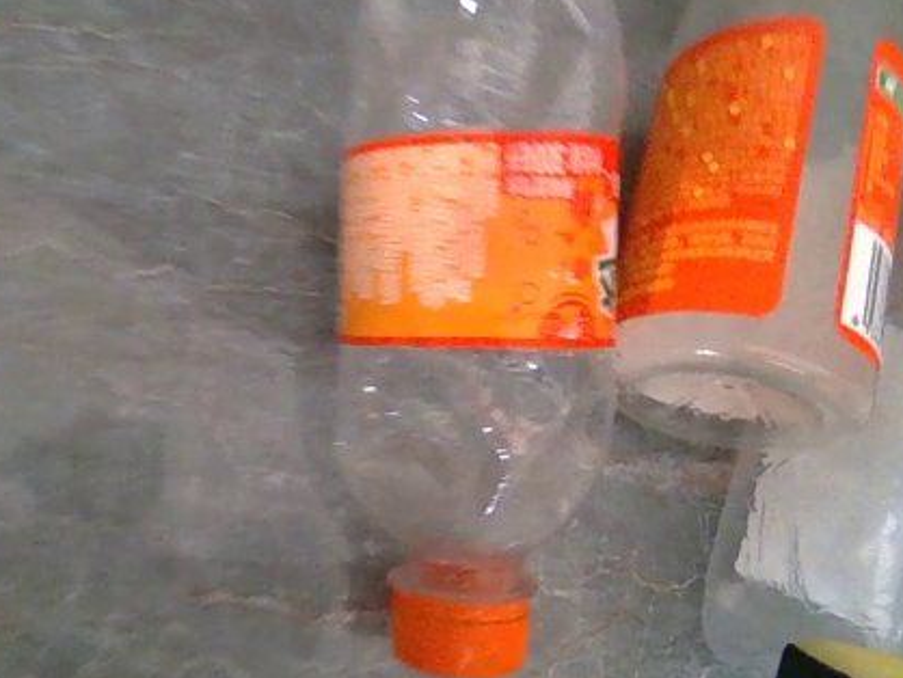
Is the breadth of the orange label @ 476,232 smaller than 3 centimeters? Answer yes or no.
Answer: no
